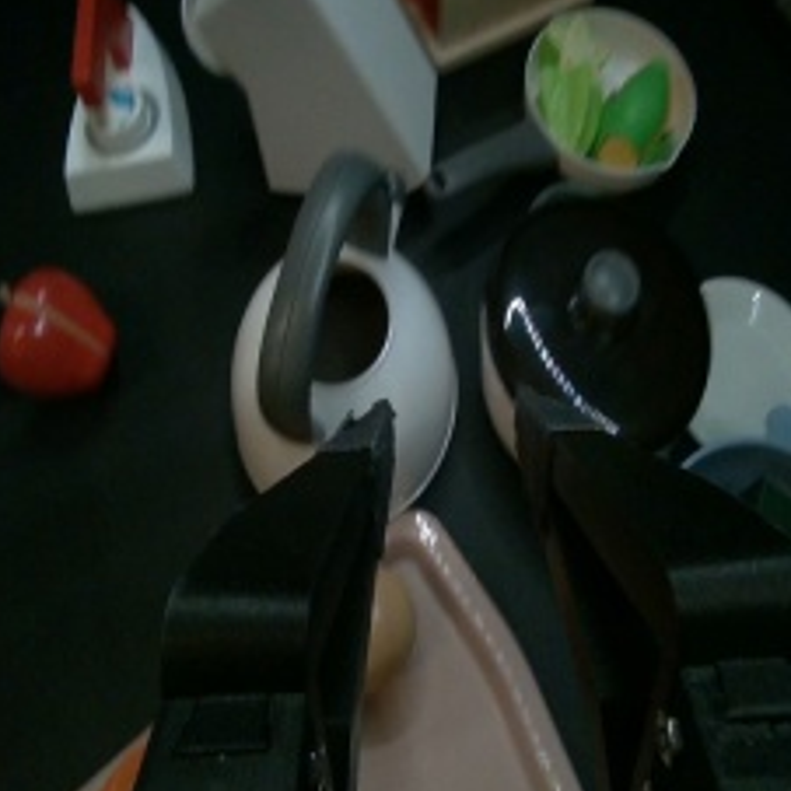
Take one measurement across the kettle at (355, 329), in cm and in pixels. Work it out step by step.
Actual span ≈ 10.1 cm
Edges: (248, 310), (448, 346)
Apparent span = sqrt((448 - 248)^2 + (346 - 310)^2) = 203 px
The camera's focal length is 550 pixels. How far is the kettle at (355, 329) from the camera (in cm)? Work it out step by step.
Distance = focal length * actual span / apparent span = 550 * 10.1 / 203 = 27.4 cm
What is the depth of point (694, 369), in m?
0.261
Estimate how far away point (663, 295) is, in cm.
27.5
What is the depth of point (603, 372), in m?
0.257
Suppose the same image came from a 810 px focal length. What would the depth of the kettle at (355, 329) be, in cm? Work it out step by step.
Distance = focal length * actual span / apparent span = 810 * 10.1 / 203 = 40.3 cm
